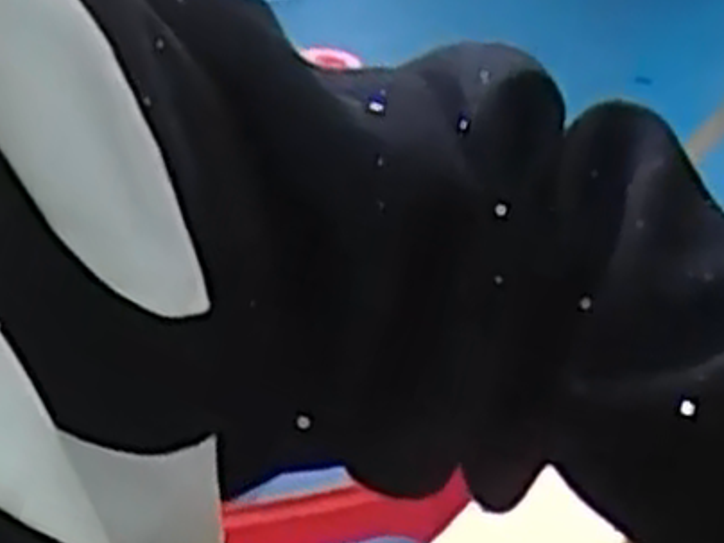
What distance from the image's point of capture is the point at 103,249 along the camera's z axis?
0.246 meters

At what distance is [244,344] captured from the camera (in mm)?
272

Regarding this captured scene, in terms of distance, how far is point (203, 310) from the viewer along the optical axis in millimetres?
261

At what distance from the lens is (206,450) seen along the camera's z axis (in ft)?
0.908

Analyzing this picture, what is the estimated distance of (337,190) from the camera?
0.287 meters

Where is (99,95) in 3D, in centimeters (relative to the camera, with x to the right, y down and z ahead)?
(-4.2, -2.8, 23.7)

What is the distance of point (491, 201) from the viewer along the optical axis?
1.040 ft

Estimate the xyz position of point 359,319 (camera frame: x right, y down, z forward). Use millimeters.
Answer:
(0, 10, 291)

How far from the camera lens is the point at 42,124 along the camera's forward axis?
23.3 centimetres

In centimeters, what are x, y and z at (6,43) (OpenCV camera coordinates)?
(-5.4, -3.5, 22.5)

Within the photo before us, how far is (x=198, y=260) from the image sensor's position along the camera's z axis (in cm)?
25.8

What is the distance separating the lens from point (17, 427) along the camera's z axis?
226 millimetres

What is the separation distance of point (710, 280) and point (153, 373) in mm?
133
